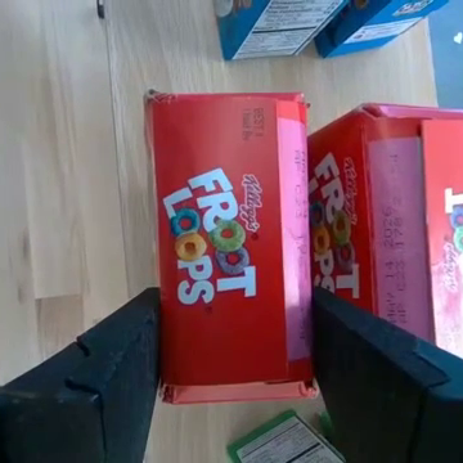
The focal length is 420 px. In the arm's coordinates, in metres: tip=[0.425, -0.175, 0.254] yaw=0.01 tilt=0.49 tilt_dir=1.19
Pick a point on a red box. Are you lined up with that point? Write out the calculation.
Red box: pixel (230, 245)
Where the gripper would land: (239, 302)
Error right in the picture: about -0.008 m
Error up in the picture: about 0.013 m
Picture right, in the arm's axes = (cos(yaw), sin(yaw)) = (cos(0.01), sin(0.01)) = (1.000, 0.010)
Picture up, in the arm's axes = (-sin(yaw), cos(yaw)) = (-0.010, 1.000)
Move = error right * picture right + error up * picture up = -0.008 * (1.000, 0.010) + 0.013 * (-0.010, 1.000) = (-0.008, 0.013) m
Target = tip + move = (0.425, -0.175) + (-0.008, 0.013) = (0.417, -0.162) m
Length of the move = sqrt((-0.008)^2 + 0.013^2) = 0.015 m
Lined up (within 0.02 m)? 0.015 < 0.02, so yes
